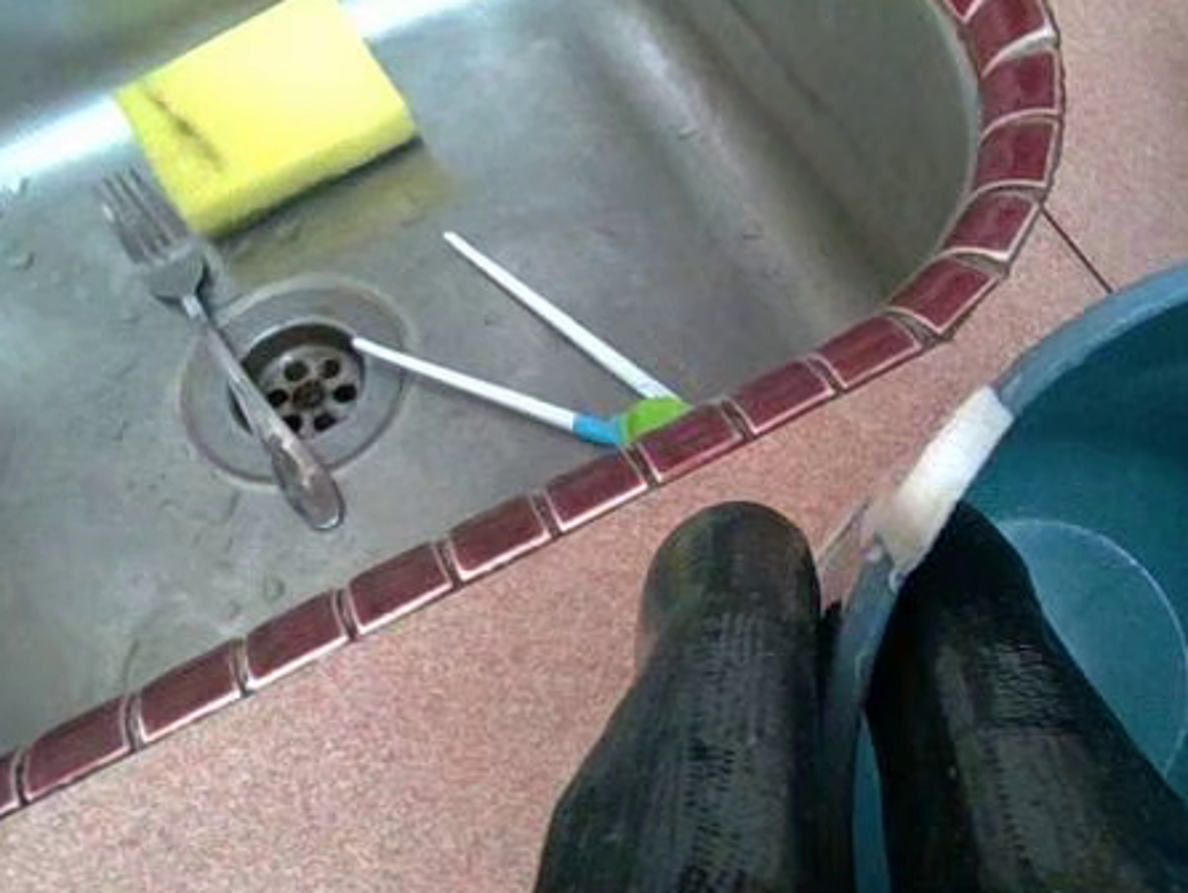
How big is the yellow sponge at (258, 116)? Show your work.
True size: about 9.0 cm
Edges: (155, 171), (371, 57)
Apparent size = sqrt((371 - 155)^2 + (171 - 57)^2) = 244 px
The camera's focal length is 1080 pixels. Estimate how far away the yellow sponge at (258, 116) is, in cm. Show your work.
Depth = focal length * true size / apparent size = 1080 * 9.0 / 244 = 39.8 cm
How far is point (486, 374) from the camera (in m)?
0.386
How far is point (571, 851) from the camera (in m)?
0.052
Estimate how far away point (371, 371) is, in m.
0.389
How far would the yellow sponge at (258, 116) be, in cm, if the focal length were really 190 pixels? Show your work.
Depth = focal length * true size / apparent size = 190 * 9.0 / 244 = 7.0 cm
